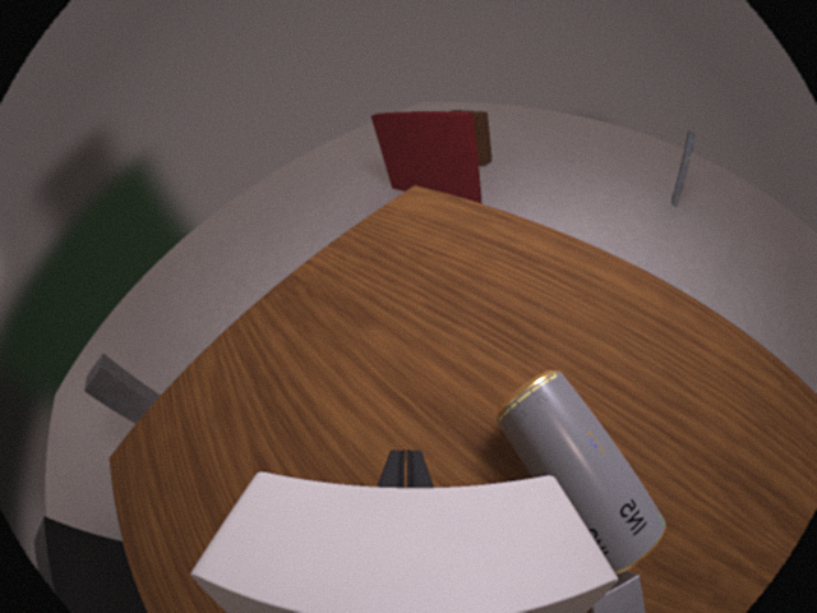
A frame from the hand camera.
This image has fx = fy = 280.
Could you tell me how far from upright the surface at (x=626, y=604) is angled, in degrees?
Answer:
90
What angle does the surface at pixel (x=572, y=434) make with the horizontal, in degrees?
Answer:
3
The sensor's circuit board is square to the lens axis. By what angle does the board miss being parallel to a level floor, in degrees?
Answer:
42
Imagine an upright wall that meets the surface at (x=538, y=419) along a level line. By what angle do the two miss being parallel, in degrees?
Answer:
64
